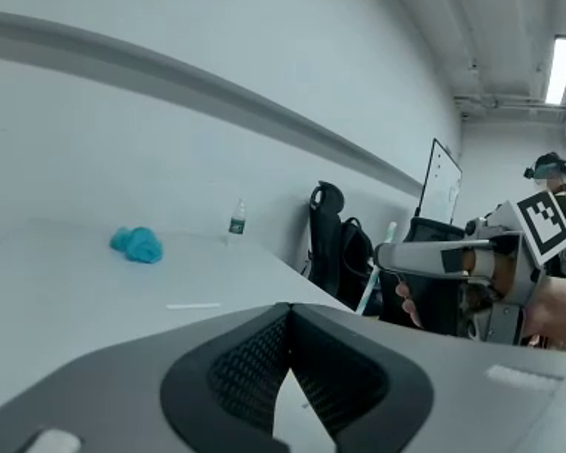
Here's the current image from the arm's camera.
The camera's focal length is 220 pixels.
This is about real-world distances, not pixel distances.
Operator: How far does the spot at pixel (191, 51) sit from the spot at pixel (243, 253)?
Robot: 91 cm.
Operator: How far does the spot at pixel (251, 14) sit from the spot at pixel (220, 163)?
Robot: 79 cm.
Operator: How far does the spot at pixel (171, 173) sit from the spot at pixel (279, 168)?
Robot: 65 cm.
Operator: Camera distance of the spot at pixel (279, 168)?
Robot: 137 cm.
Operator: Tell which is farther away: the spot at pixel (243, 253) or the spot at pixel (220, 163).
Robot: The spot at pixel (220, 163).
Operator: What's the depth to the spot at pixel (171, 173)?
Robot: 100 cm.
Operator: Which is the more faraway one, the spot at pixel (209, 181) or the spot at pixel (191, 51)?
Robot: The spot at pixel (209, 181).
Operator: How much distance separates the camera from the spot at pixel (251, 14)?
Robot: 81 cm.
